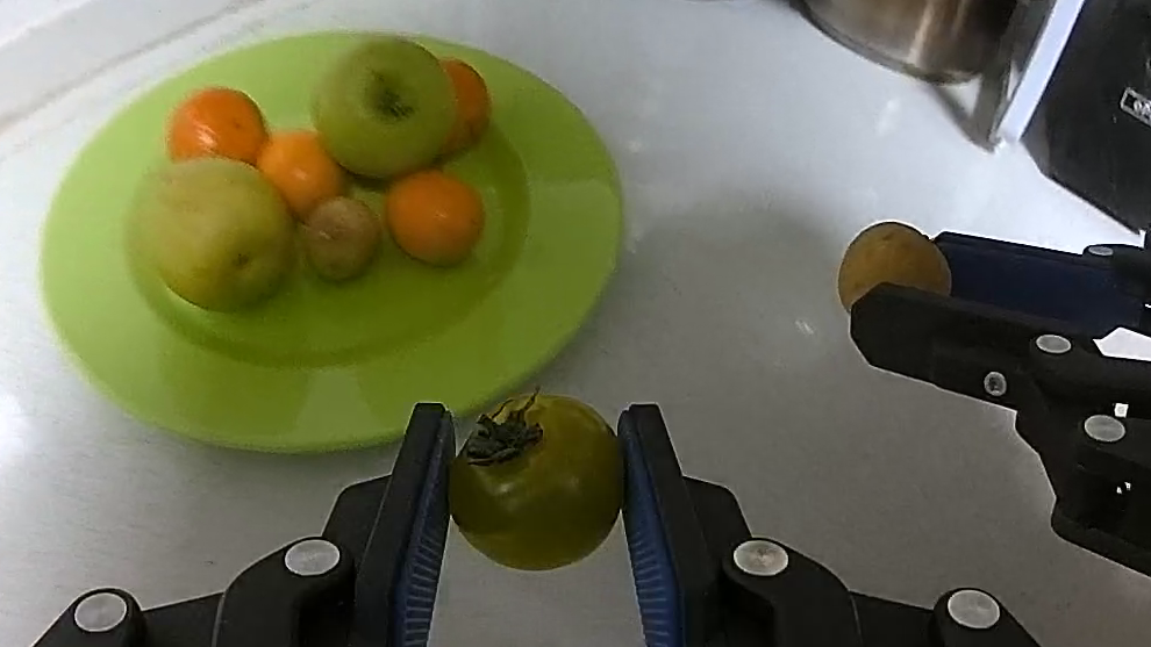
A scan reads the image's pixels row by row starting from the bottom. Which does it reach first, the green apple or the yellow-green pear? the yellow-green pear
Suppose a leash fixed at the camera lets a toy go as far as the green apple at most. Could the toy get to the green tomato at pixel (538, 483)? yes
Suppose a person claims the green tomato at pixel (538, 483) is closer to the lens than the small brown fruit at pixel (341, 239). Is that person wrong or right? right
Someone named the side of the green tomato at pixel (538, 483) that the small brown fruit at pixel (341, 239) is on and got it right. Which side did they name, left or right? left
Which horizontal direction in the camera image points from the small brown fruit at pixel (341, 239) toward the green tomato at pixel (538, 483): right or left? right
